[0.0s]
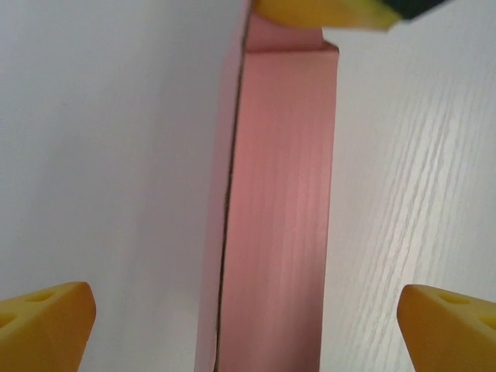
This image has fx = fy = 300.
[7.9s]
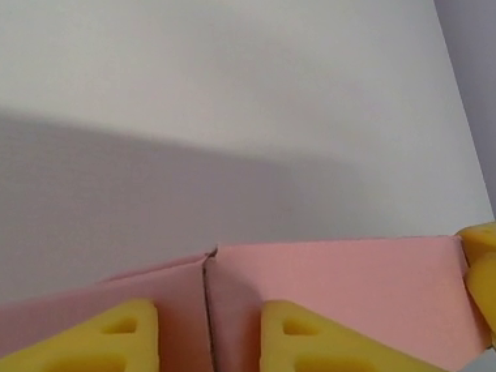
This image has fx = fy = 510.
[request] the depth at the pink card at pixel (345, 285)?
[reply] Approximately 12.0 centimetres.
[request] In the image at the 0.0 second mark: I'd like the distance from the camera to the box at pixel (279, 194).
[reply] The camera is 10.5 centimetres from the box at pixel (279, 194).
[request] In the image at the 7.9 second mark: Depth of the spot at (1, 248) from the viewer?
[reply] Estimated at 15.4 centimetres.
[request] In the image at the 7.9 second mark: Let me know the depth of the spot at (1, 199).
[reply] I'd say 15.6 centimetres.
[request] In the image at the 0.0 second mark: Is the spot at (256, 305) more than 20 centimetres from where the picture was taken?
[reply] No.
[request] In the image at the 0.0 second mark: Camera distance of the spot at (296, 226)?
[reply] 10.5 centimetres.
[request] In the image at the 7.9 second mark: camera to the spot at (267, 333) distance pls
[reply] Somewhere near 8.0 centimetres.
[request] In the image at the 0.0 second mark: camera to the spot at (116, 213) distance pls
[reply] Its depth is about 22.1 centimetres.
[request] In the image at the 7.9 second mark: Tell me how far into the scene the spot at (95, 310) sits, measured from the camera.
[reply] About 10.0 centimetres from the camera.
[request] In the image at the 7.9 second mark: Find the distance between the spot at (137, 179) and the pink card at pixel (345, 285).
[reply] Around 10.8 centimetres.
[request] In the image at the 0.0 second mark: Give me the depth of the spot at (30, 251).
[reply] The depth is 22.5 centimetres.
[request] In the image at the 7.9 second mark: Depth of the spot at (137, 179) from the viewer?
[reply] About 20.2 centimetres.
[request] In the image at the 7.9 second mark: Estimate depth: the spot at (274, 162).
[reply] 28.4 centimetres or so.
